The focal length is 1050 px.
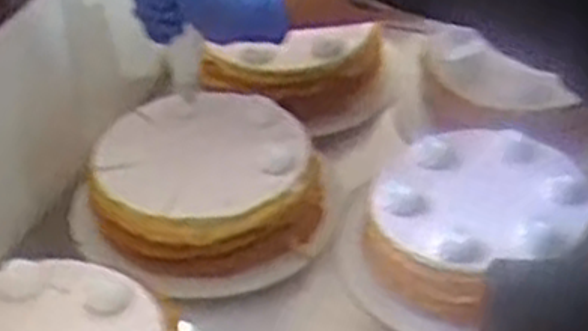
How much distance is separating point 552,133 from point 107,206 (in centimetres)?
34.5

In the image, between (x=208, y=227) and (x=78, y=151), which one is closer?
(x=208, y=227)

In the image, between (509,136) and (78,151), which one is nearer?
(509,136)

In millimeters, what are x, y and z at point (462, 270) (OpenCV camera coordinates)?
(114, 71, 701)

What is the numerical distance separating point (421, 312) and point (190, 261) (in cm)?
18.1

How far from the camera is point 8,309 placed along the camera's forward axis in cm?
69.7

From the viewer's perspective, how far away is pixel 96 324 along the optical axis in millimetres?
679

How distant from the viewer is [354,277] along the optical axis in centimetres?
76.4

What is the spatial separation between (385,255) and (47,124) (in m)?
0.298

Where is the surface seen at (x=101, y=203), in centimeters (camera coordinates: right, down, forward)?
(-14.1, 2.8, 78.6)

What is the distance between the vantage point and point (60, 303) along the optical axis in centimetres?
69.6

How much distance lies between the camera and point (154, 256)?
2.605ft

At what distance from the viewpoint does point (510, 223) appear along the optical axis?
0.724 meters

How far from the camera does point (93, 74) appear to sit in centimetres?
89.2

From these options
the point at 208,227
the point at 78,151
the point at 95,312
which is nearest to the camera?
the point at 95,312

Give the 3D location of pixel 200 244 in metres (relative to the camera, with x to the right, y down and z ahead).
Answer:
(-0.068, 0.058, 0.776)

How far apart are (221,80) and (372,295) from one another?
0.933 feet

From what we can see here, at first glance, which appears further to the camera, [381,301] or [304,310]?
[304,310]

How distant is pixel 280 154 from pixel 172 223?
0.102 meters

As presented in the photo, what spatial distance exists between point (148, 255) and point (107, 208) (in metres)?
0.046

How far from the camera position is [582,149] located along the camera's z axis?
2.616 feet

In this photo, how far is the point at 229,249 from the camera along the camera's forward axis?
2.545 ft

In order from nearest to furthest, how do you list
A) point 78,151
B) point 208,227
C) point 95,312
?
1. point 95,312
2. point 208,227
3. point 78,151
